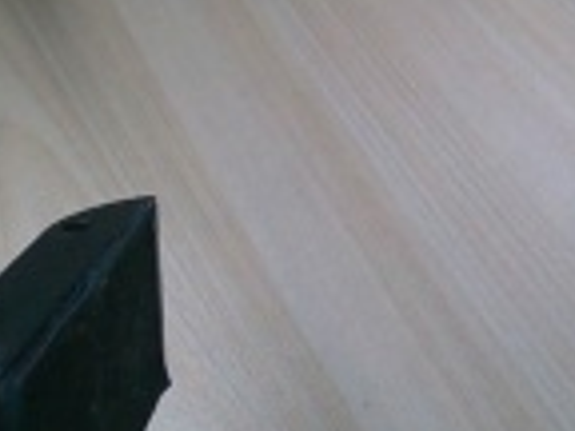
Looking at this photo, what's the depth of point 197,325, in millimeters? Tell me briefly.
Seen from the camera, point 197,325 lies at a depth of 180mm.

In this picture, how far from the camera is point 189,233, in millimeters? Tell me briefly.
The z-distance from the camera to point 189,233 is 193mm.

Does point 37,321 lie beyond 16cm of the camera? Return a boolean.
False

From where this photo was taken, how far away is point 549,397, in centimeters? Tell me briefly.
The estimated depth of point 549,397 from the camera is 16cm.

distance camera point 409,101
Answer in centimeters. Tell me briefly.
Looking through the camera, point 409,101 is about 21cm away.

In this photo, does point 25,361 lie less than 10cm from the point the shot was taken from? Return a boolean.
True

